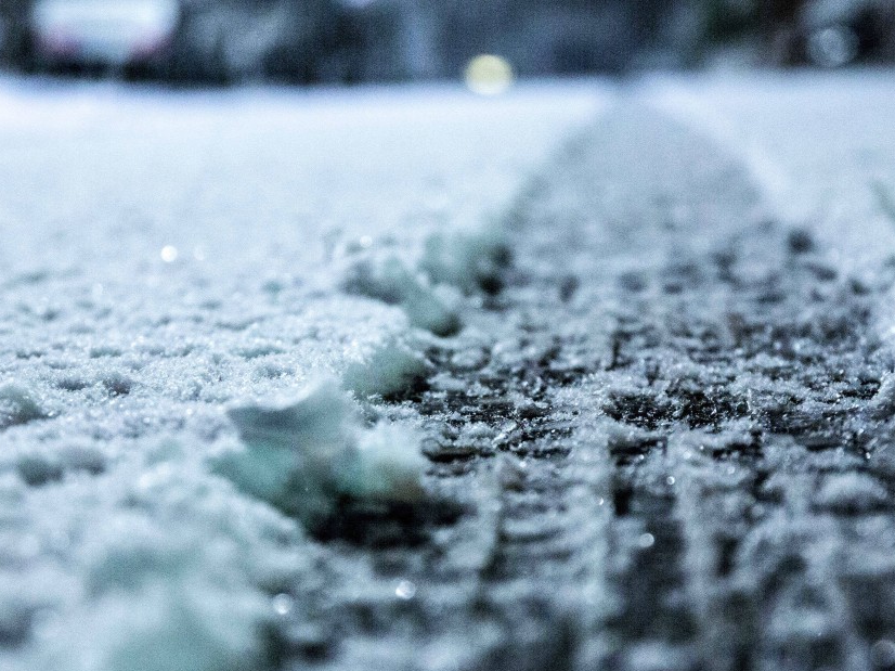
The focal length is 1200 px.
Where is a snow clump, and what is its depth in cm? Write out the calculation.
Position in the image: (321, 457)
Edge pixels: (218, 454), (424, 465)
Size in pixels = sqrt((424 - 218)**2 + (465 - 454)**2) = 206 px
Physical size ~ 6.5 cm
Distance from the camera = focal length * physical size / size in pixels = 1200 * 6.5 / 206 = 37.9 cm
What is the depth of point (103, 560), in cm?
30.6
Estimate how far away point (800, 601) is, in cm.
31.5
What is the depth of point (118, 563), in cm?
30.7
